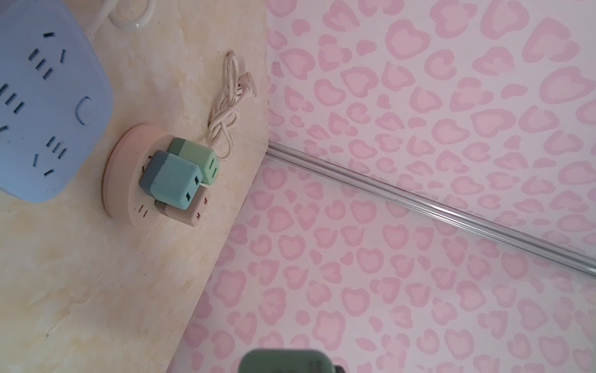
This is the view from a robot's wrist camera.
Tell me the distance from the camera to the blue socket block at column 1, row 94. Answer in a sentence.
The distance between the lens and the blue socket block at column 1, row 94 is 6.8 in.
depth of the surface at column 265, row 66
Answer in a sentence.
From the viewpoint of this photo, the surface at column 265, row 66 is 27.7 in away.
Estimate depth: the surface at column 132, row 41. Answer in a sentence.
Along the camera's viewing axis, the surface at column 132, row 41 is 11.8 in out.
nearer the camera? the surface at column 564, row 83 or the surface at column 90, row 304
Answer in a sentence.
In the comparison between the surface at column 564, row 83 and the surface at column 90, row 304, the closer to the camera is the surface at column 90, row 304.
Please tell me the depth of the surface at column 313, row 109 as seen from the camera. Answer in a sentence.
The camera sees the surface at column 313, row 109 at a depth of 32.0 in.
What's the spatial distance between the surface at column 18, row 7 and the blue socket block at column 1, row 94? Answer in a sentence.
The segment joining the surface at column 18, row 7 and the blue socket block at column 1, row 94 has a length of 1.6 in.
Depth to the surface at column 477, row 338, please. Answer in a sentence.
Along the camera's viewing axis, the surface at column 477, row 338 is 32.2 in out.
